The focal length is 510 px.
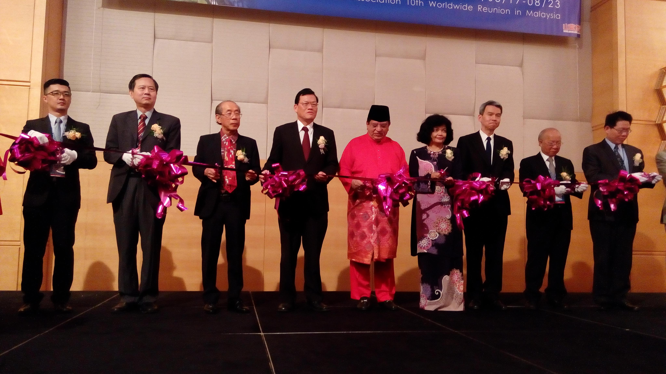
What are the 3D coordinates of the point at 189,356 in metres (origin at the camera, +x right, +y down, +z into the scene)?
(-0.63, 0.75, 2.23)

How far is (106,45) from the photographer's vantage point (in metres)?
5.15

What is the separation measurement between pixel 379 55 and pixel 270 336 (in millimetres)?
3901

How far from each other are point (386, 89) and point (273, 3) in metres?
1.52

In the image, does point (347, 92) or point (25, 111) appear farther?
point (347, 92)

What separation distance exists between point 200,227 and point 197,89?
1.47 metres

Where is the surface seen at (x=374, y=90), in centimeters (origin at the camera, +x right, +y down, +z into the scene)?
(46, -108, 566)

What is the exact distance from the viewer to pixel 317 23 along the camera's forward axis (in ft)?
18.4

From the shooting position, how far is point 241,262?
357 centimetres

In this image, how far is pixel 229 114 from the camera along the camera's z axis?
3525 millimetres

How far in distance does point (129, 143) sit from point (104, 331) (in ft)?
4.28

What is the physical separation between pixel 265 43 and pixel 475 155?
270 centimetres

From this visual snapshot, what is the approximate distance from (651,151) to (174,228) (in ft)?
17.2

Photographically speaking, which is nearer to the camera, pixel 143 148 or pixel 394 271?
pixel 143 148

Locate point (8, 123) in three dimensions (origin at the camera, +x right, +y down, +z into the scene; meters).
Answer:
(-2.96, -0.58, 4.62)

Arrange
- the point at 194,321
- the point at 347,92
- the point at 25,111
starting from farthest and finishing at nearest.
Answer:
the point at 347,92 > the point at 25,111 > the point at 194,321

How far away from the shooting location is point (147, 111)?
3.53 m

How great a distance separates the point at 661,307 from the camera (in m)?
4.13

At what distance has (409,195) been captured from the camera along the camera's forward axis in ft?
11.6

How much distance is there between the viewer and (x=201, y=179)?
3.52m

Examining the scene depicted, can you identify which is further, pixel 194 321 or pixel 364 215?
pixel 364 215

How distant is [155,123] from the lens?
349cm

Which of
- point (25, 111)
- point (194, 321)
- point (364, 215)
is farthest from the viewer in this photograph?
point (25, 111)
